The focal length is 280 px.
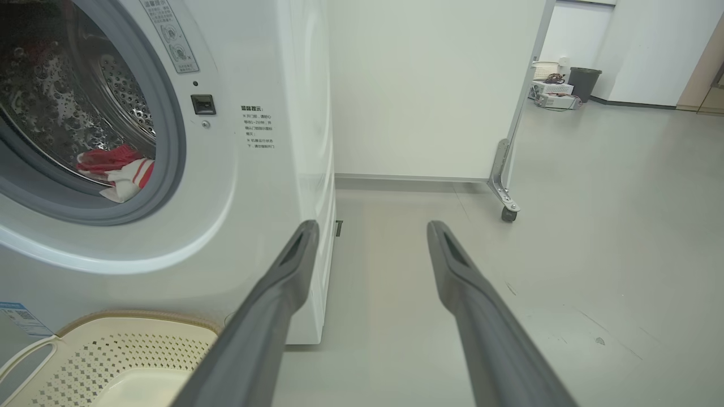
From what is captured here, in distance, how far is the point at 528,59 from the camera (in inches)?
29.72

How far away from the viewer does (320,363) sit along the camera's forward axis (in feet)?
1.632

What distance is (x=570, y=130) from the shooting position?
5.795ft

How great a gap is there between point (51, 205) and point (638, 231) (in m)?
1.417

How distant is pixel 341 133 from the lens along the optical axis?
0.905m

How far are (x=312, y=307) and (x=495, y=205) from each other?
0.792 meters

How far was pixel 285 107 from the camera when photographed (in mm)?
267

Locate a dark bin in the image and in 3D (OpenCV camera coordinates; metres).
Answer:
[583, 83], at (1.971, -1.052, 2.387)

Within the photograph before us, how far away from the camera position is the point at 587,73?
2.341 meters

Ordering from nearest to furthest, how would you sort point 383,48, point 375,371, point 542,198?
point 375,371
point 383,48
point 542,198

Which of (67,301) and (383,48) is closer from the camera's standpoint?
(67,301)

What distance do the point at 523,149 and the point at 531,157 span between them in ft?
0.394

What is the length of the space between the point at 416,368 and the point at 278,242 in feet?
1.144

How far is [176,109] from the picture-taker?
0.925 feet

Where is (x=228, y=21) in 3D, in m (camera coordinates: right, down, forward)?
(-0.110, -0.150, 0.226)

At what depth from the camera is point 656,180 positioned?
118.0 centimetres

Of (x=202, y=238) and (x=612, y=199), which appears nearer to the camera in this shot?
(x=202, y=238)

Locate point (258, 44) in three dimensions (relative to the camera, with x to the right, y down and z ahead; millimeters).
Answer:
(-88, -136, 236)
